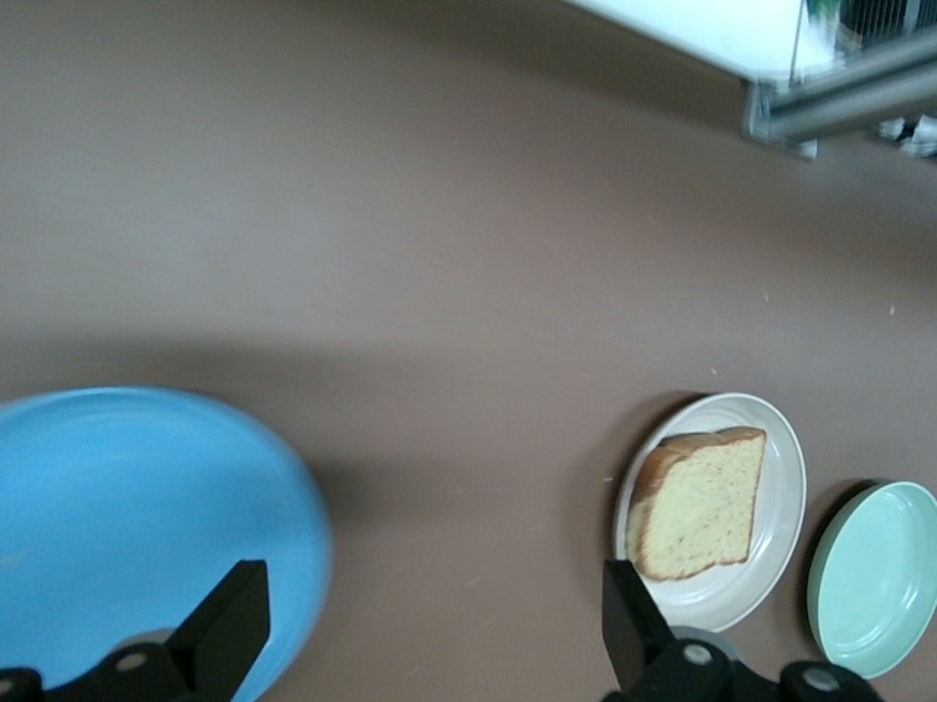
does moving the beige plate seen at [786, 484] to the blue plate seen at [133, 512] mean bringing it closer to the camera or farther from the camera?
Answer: closer
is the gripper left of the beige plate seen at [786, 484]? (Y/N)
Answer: Y
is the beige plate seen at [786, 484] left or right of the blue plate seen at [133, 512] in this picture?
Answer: right
